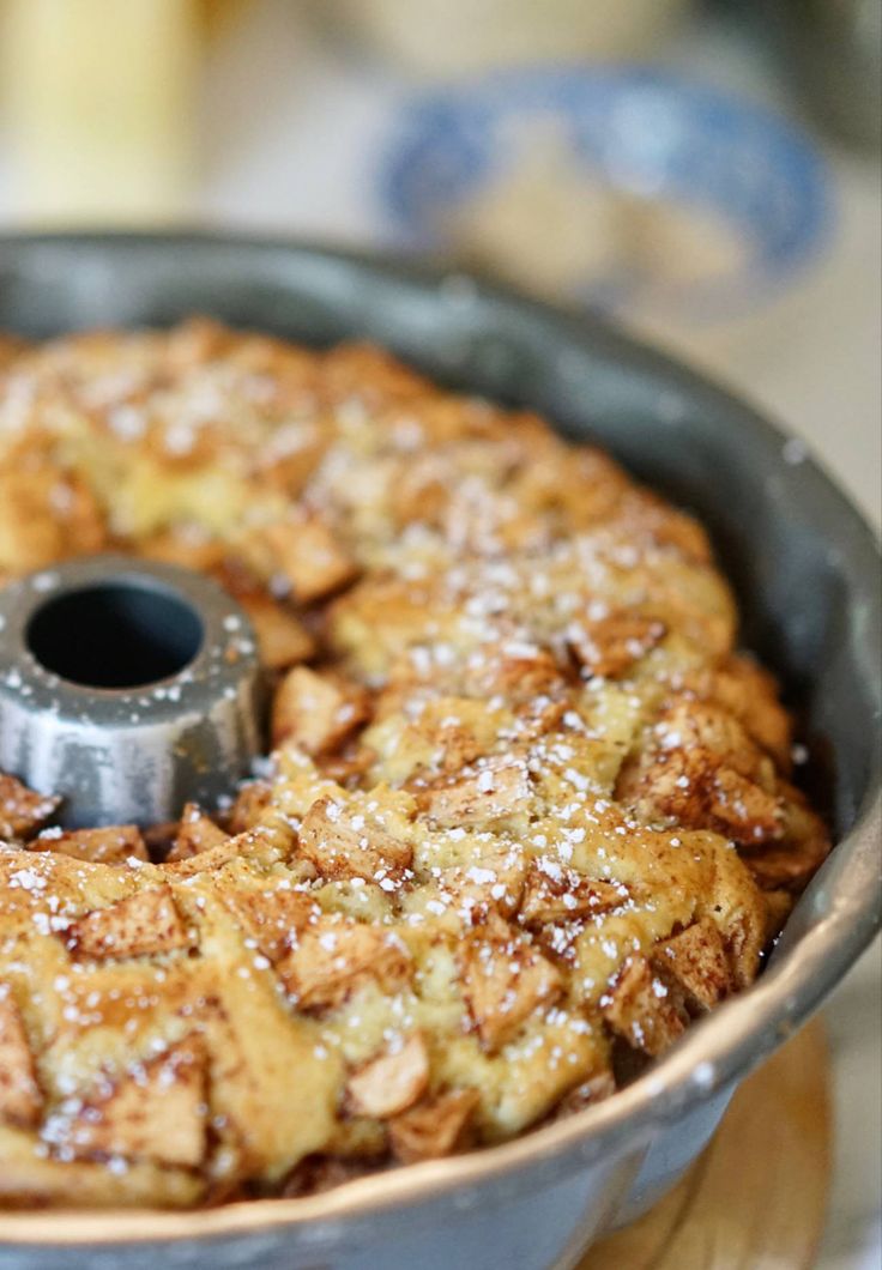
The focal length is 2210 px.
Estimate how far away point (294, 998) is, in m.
0.378
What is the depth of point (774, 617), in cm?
45.8
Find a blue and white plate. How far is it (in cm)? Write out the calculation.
Location: (624, 165)
Opposite edges: (396, 134), (831, 211)
Apparent size = sqrt((831 - 396)^2 + (211 - 134)^2) = 442 px
True size: about 12.7 cm
Distance from the camera = focal length * true size / apparent size = 2210 * 12.7 / 442 = 63.5 cm
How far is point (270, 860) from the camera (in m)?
0.395
